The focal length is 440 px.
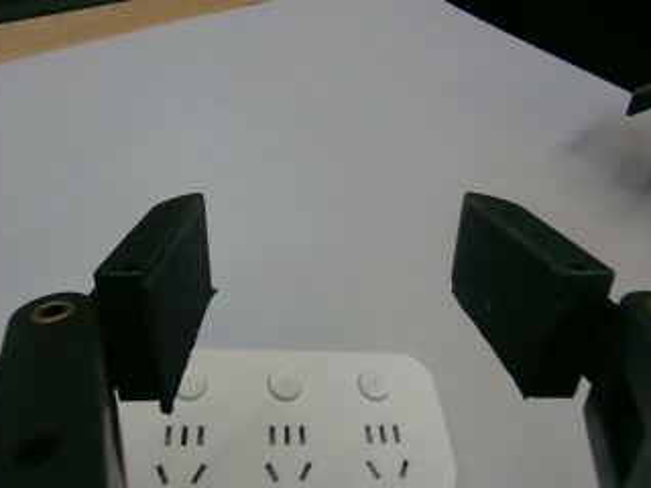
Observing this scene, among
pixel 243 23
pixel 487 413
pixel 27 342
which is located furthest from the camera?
pixel 243 23

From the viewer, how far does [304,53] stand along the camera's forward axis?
1.587ft

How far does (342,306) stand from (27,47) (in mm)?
380

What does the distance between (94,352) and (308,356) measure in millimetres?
156

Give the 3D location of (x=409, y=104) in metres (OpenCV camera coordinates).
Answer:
(0.085, -0.142, 0.454)

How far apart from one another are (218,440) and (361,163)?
0.255m

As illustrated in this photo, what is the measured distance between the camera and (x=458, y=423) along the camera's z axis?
239 millimetres

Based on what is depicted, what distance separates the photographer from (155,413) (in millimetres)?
178

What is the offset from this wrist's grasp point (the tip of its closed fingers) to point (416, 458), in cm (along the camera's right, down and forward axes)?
(3.9, 9.7, 8.3)

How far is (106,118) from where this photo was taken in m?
0.343

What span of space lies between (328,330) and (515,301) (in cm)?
18.0

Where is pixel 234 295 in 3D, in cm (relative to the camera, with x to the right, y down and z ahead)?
(-5.4, 3.1, 26.1)

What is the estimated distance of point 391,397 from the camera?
0.207 m

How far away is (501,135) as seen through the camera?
448mm

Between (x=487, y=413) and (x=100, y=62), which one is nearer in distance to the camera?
(x=487, y=413)

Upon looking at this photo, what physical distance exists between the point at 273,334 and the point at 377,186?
16.1cm

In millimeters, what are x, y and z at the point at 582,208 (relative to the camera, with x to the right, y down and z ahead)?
(223, -31, 393)

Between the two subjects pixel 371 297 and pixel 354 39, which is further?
pixel 354 39

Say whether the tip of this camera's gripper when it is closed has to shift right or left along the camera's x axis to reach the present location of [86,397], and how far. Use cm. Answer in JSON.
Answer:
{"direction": "left", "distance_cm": 2.9}

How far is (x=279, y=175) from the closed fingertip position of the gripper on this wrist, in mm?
241

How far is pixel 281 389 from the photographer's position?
196 mm

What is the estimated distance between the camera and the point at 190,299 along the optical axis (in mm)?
92

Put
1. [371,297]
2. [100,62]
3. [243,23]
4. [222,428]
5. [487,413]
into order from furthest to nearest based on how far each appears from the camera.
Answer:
[243,23] > [100,62] > [371,297] > [487,413] > [222,428]

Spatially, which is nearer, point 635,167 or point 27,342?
point 27,342

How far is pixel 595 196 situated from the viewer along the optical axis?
40.9cm

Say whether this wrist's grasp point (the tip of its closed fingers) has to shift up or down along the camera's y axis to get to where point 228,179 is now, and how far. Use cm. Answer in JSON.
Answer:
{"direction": "up", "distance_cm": 4.3}

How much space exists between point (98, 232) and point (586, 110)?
0.534m
